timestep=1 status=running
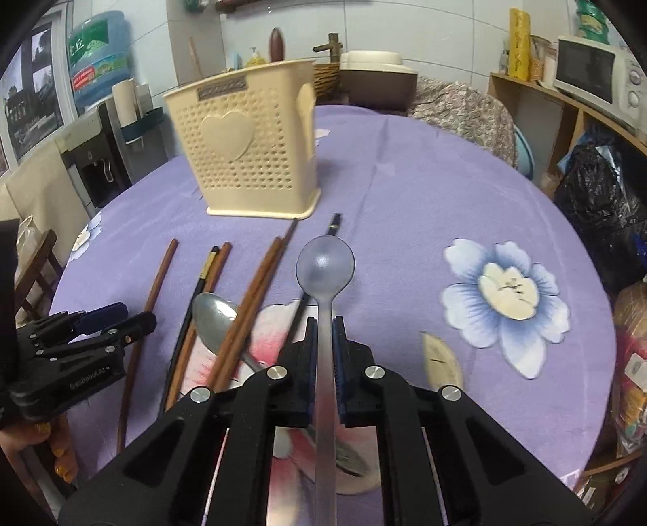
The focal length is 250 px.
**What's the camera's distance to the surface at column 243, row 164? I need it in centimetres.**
21.7

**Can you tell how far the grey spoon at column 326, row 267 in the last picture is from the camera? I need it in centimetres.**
16.0

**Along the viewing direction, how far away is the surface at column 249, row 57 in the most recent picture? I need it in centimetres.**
84.6

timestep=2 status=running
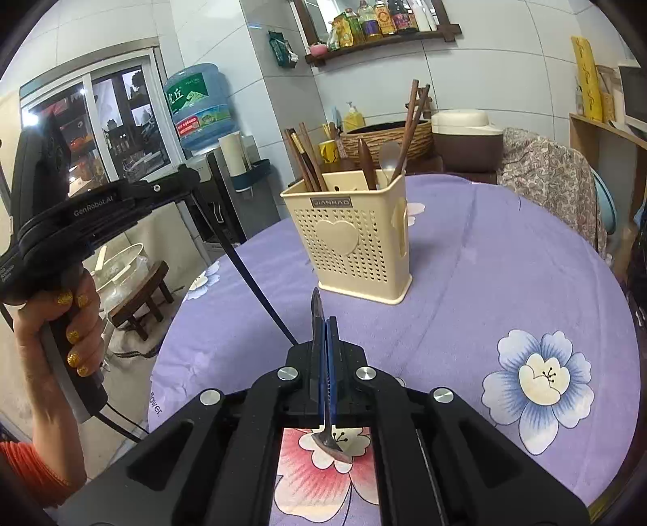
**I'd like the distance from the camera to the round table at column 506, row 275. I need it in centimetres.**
28.0

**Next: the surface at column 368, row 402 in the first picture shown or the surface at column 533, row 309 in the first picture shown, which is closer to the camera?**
surface at column 368, row 402 in the first picture shown

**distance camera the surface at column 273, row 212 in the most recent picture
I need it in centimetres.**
119.1

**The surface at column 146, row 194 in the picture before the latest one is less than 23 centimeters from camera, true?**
no

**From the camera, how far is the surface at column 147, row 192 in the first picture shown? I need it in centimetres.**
35.1

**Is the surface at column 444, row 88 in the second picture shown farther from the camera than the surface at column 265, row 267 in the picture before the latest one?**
yes

